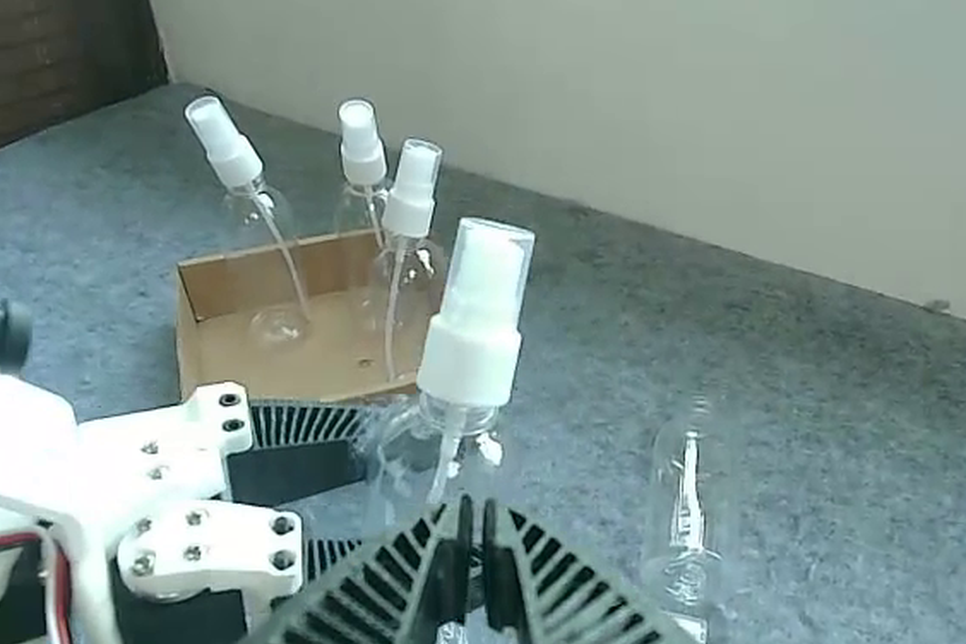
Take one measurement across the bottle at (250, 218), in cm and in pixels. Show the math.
Physical size ≈ 14.0 cm
Edge pixels: (226, 113), (281, 345)
Size in the image = √((281 - 226)² + (345 - 113)²) = 238 px
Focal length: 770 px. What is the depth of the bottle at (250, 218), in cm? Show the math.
Distance = focal length × physical size / size in the image = 770 × 14.0 / 238 = 45.3 cm
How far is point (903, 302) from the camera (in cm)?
49.7
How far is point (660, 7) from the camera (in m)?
0.476
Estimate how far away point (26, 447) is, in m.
0.155
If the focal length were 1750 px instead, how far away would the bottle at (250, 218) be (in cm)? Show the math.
Distance = focal length × physical size / size in the image = 1750 × 14.0 / 238 = 102.9 cm
